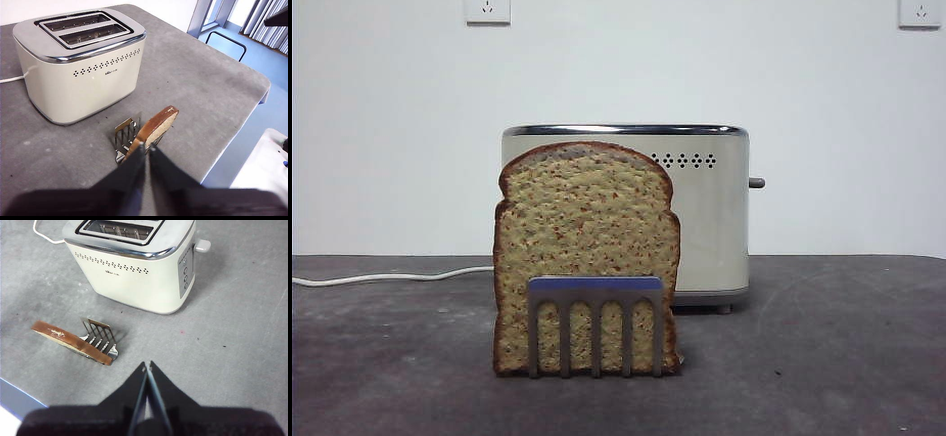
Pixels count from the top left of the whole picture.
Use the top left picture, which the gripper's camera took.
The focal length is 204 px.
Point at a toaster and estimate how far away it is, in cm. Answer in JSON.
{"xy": [81, 76], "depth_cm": 37.3}
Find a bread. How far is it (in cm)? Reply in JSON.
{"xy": [157, 126], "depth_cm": 32.9}
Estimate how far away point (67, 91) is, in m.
0.38
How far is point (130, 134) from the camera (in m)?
0.47
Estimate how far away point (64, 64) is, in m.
0.34
